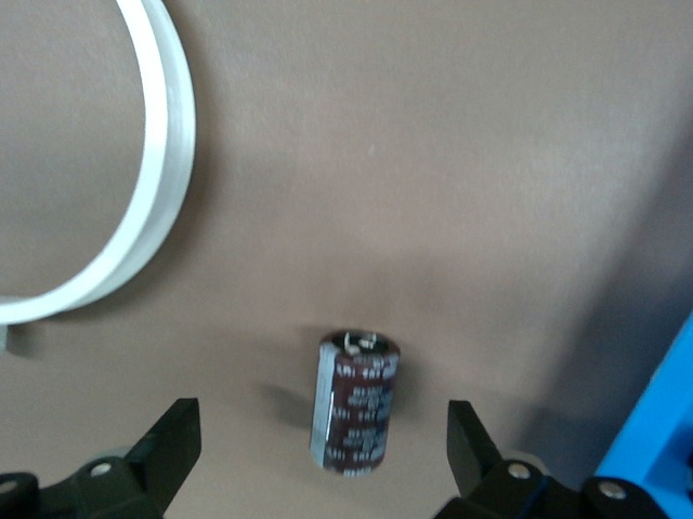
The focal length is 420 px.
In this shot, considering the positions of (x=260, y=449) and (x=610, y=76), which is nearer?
(x=610, y=76)

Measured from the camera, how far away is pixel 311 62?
15.1 cm

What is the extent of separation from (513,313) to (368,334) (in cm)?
5.7

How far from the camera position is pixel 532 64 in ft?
0.476

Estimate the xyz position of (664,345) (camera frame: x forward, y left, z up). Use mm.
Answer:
(159, -120, -31)

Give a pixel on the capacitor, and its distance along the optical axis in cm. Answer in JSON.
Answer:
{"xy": [356, 402], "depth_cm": 14.7}

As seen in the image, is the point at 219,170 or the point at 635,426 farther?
the point at 219,170

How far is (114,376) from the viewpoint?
0.182 metres

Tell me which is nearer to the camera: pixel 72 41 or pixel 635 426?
pixel 635 426

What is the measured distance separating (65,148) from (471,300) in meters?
0.171

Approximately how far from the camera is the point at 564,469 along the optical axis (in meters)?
0.172

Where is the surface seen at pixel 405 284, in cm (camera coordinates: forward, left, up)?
(16.4, -2.2, -0.8)

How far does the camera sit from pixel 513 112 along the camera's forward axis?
0.487 feet

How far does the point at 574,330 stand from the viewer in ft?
0.529

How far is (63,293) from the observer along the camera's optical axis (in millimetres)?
147

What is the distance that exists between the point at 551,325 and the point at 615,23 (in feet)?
0.355

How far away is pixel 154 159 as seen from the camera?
0.453ft

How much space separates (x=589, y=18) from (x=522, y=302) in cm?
10.1
